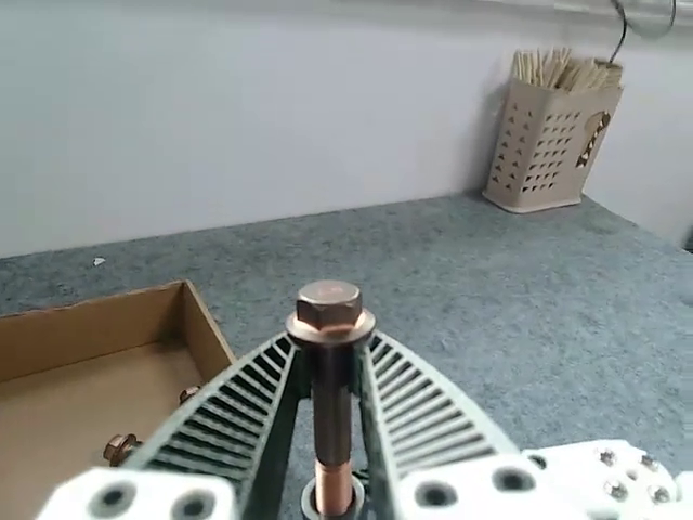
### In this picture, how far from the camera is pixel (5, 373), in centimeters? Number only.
31.9

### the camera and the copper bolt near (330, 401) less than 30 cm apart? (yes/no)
Yes

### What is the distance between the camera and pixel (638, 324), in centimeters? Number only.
47.6

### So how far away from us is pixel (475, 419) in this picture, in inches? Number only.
3.4

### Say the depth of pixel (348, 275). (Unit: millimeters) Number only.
483

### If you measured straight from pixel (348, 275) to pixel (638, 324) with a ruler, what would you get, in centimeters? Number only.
28.5

